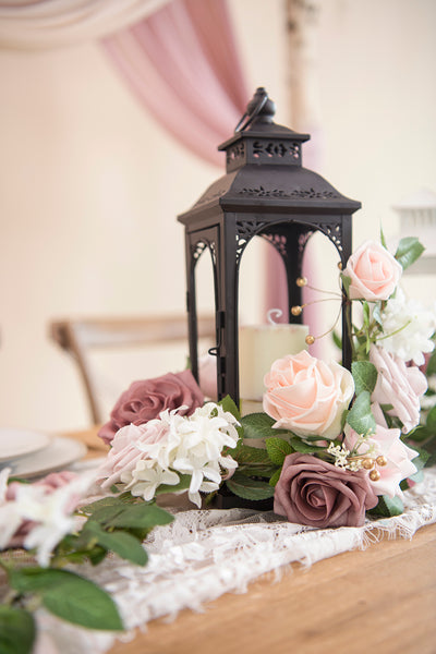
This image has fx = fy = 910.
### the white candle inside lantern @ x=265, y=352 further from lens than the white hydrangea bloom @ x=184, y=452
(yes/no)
yes

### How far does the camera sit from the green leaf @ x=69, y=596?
574 mm

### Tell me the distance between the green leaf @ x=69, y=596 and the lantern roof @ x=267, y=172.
400 mm

